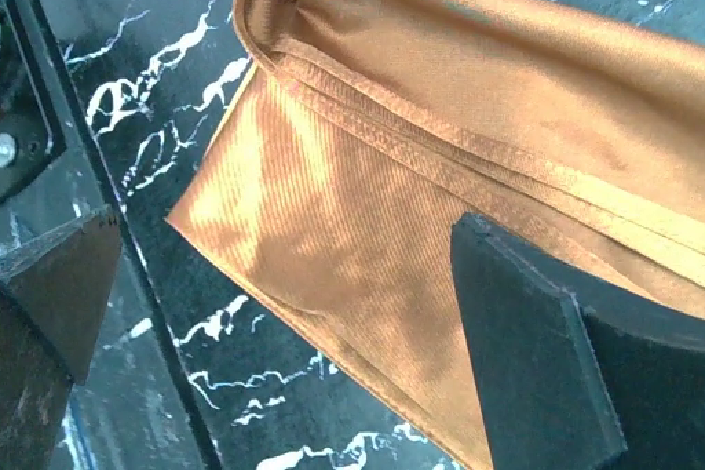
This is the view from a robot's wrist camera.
- Which direction, left or right, aligns the end effector with the cloth seen at x=445, y=98?
- Pretty sure it's right.
- Going 5 cm along the direction the fingers point: short of the cloth seen at x=445, y=98 still? True or false?
- true
